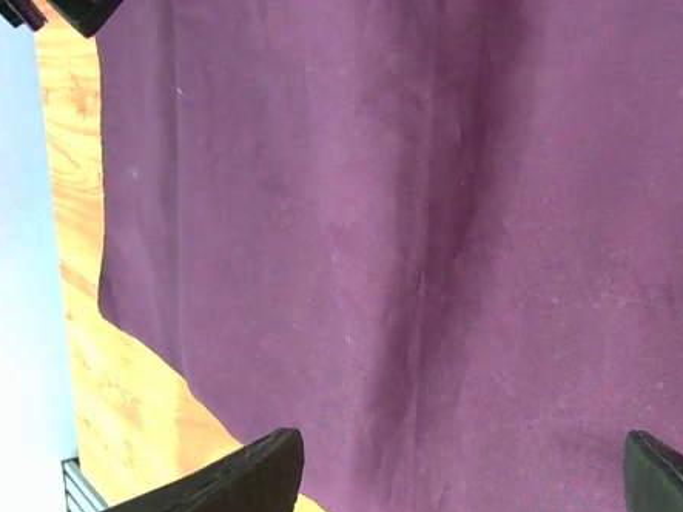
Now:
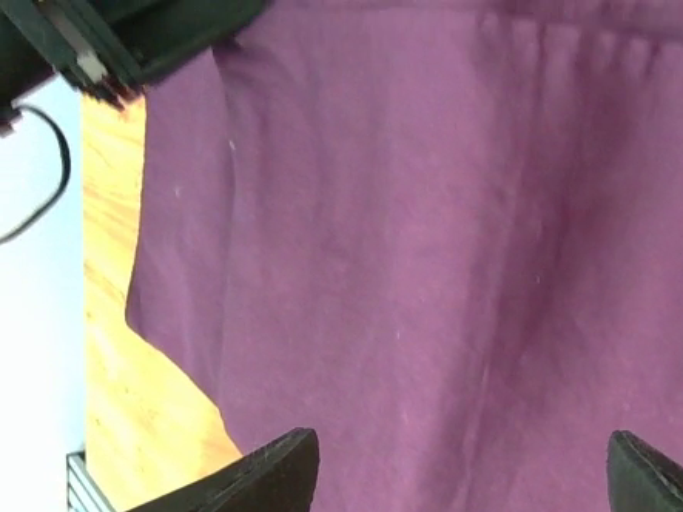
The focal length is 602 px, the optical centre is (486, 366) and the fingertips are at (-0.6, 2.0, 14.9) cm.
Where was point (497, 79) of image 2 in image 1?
out of view
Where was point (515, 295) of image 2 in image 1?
[442, 200]
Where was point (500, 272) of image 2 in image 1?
[425, 179]
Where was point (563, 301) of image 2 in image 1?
[488, 204]
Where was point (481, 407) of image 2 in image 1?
[422, 318]
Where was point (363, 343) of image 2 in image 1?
[310, 276]
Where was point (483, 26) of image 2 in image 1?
out of view
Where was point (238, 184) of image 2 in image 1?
[184, 131]
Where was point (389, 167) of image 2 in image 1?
[309, 87]
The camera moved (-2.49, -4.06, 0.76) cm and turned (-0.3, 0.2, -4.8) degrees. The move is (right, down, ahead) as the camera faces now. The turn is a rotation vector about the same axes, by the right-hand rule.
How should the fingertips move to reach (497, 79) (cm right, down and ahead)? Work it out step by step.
In image 1: out of view, so can't triangulate
Depth by eye ≈ 19.8 cm
Right of the camera = (x - centre x) × depth / focal length = (497 - 486) × 19.8 / 602 = 0.4 cm
Down from the camera = (y - centre y) × depth / focal length = (79 - 366) × 19.8 / 602 = -9.4 cm
Offset = (right, down, depth) - fingertips = (0.4, -9.4, 19.8) - (-0.6, 2.0, 14.9) = (1.0, -11.4, 4.9) cm
Is that point where the fingertips would close? no
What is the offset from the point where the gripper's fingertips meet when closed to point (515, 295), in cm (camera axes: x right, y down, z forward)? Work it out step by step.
In image 1: (442, 200)
Lens distortion: small
Corrected for the turn = (442, 200) rotated by (0.3, -0.2, 4.8) degrees = (454, 193)
Parallax in y = 193 - 295 = -102 px
Pixels from centre = 193 - 366 = -173 px
Depth = (focal length × move down - pixels from centre × move ahead) / parallax = (602 × (-4.06) - (-173) × 0.76) / (-102) = (-2444.12 - (-131.48)) / (-102) = -2312.64 / (-102) = 22.7 cm
Right of the camera = (x - centre x) × depth / focal length = (515 - 486) × 22.7 / 602 = 1.1 cm
Down from the camera = (y - centre y) × depth / focal length = (295 - 366) × 22.7 / 602 = -2.7 cm
Offset = (right, down, depth) - fingertips = (1.1, -2.7, 22.7) - (-0.6, 2.0, 14.9) = (1.7, -4.7, 7.8) cm
Is that point where the fingertips would close? no
